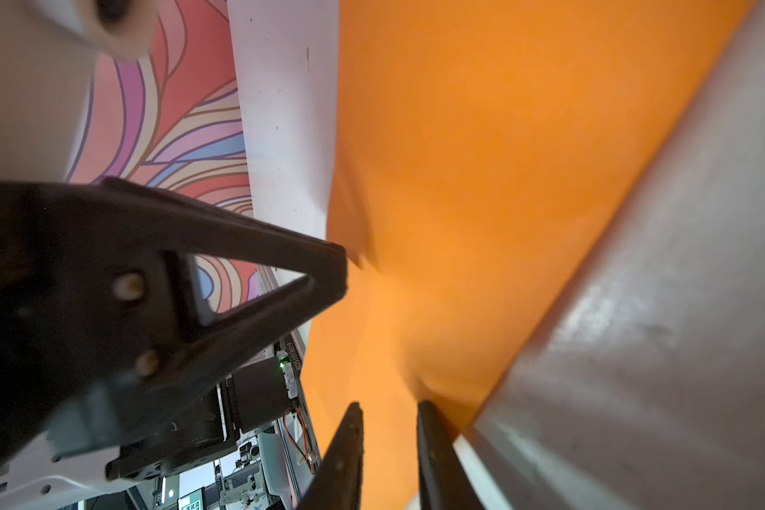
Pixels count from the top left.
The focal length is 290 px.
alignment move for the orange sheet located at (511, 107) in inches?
Right: 0.9 inches and up: 3.4 inches.

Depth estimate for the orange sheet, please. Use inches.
2.1 inches.

